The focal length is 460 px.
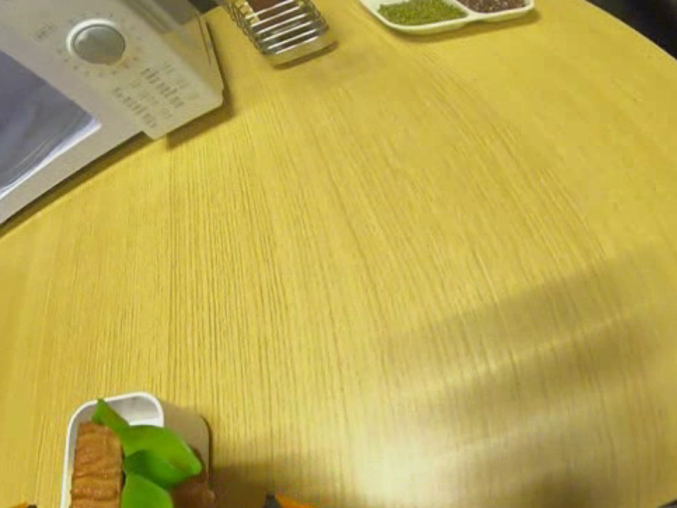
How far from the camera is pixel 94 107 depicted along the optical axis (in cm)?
34.6

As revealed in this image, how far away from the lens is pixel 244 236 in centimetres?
29.5

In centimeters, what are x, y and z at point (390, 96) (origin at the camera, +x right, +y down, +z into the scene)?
(4.9, -13.3, 32.6)

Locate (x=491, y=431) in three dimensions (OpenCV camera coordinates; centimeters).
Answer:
(7.7, 8.2, 18.4)

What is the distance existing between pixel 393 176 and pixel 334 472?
0.194m

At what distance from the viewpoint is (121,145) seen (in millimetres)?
431

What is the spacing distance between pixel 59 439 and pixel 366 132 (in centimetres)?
33.0

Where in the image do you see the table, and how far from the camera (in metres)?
(436, 272), 0.238 metres

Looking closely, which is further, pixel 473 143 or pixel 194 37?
pixel 194 37

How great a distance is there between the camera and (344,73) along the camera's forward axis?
0.362 meters

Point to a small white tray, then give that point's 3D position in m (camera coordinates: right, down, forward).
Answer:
[140, 409], at (-0.098, 0.091, 0.201)

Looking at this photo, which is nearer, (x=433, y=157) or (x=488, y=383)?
(x=488, y=383)

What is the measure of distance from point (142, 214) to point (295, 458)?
10.11 inches

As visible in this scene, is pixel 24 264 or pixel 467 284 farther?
pixel 24 264

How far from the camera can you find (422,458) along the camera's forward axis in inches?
7.32

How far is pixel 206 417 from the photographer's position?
0.743 ft

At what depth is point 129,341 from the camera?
275mm

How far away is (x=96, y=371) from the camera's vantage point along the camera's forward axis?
26.8cm

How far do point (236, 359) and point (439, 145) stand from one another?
199mm
